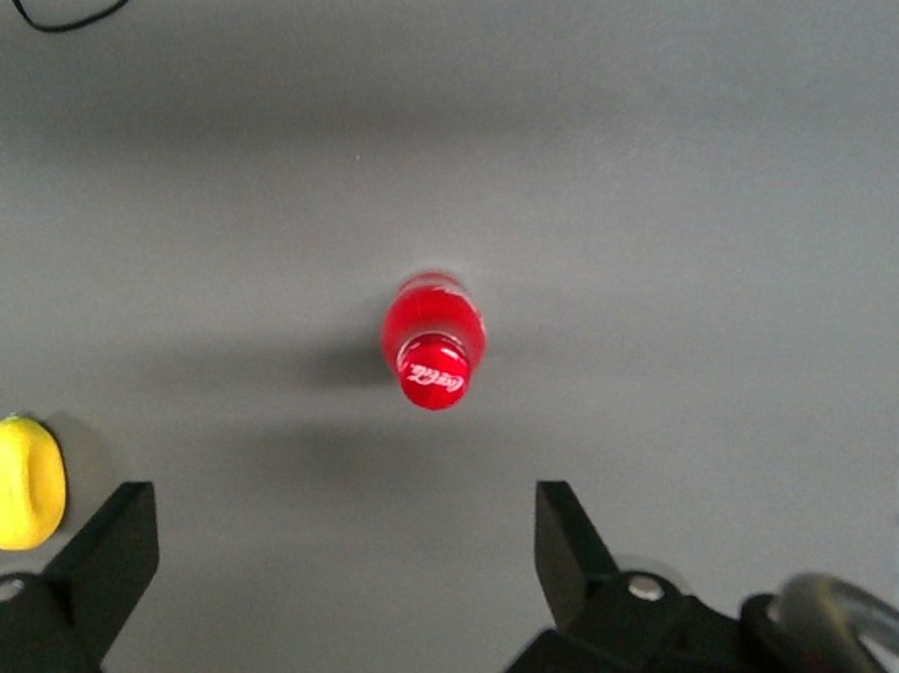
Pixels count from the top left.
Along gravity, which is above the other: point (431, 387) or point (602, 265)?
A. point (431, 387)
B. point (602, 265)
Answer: A.
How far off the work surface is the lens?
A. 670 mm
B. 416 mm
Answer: B.
